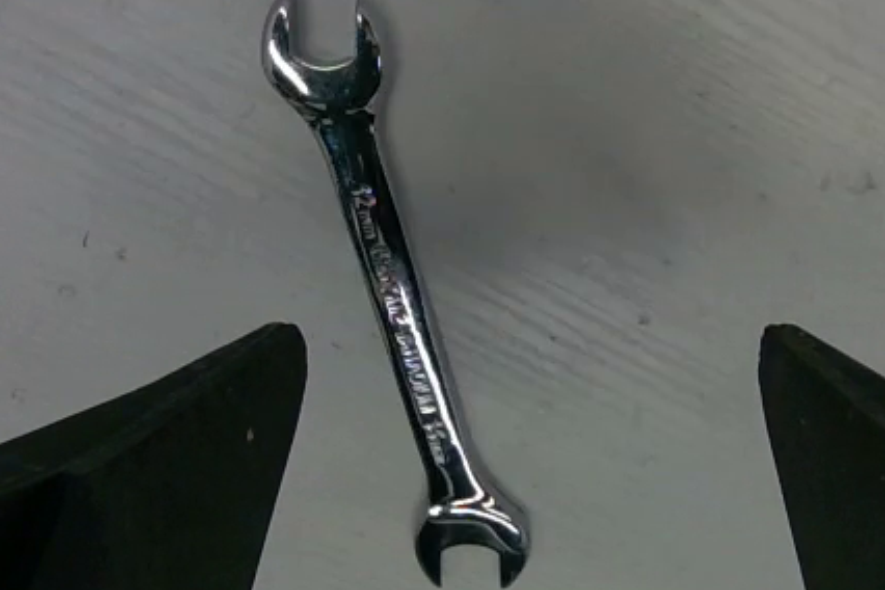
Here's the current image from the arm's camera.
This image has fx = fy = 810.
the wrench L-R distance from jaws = Left 0.017 meters
